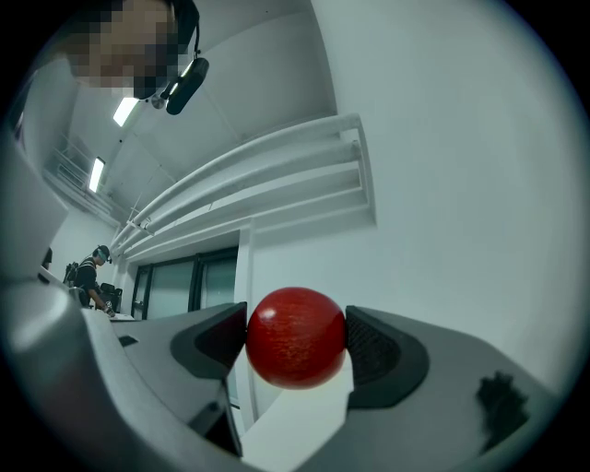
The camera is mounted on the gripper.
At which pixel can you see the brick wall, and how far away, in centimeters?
I can't find the brick wall in this picture.
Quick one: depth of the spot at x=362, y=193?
The spot at x=362, y=193 sits about 100.3cm away.
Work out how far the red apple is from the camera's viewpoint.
Close to 7.1cm.
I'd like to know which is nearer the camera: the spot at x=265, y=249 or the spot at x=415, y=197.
Going with the spot at x=415, y=197.
